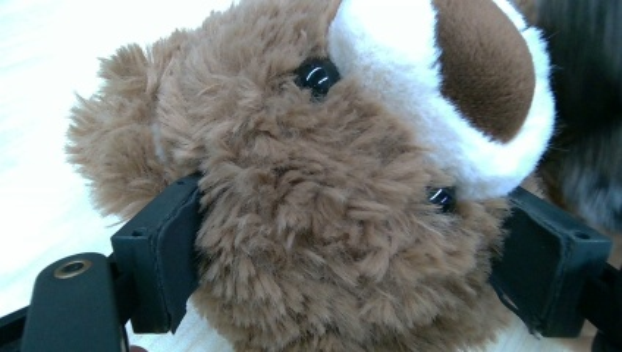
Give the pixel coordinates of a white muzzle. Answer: x=408, y=74
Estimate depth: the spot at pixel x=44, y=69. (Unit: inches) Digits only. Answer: 7.5
